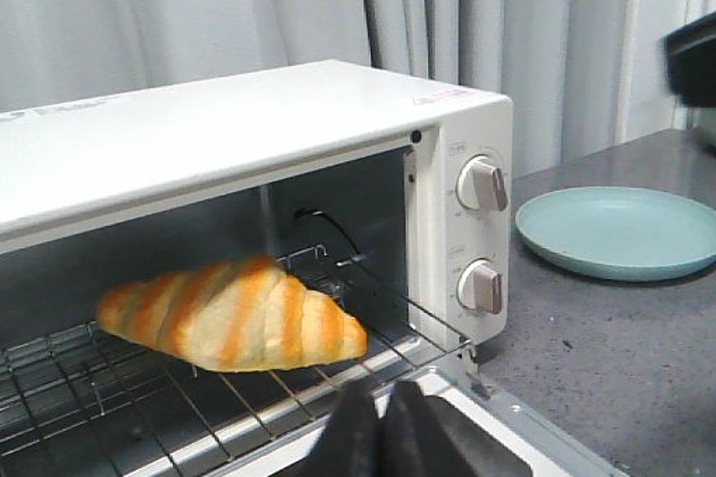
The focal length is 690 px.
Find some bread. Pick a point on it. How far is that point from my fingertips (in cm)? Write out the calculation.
Where the fingertips would meet: pixel (377, 431), depth ~ 11.6 cm
Bread: pixel (228, 317), depth ~ 38.0 cm
Forward = object depth - fingertip depth = 38.0 - 11.6 = 26.4 cm
Right of the fingertips ~ -8.3 cm
Down from the fingertips ~ 1.3 cm
Total distance = sqrt(forward**2 + right**2 + down**2) = sqrt(26.4**2 + (-8.3)**2 + 1.3**2) = 27.7 cm
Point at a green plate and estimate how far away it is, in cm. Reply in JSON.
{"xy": [605, 233], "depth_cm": 70.6}
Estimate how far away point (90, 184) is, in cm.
32.4
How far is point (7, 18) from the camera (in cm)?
52.6
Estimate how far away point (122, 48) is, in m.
0.578
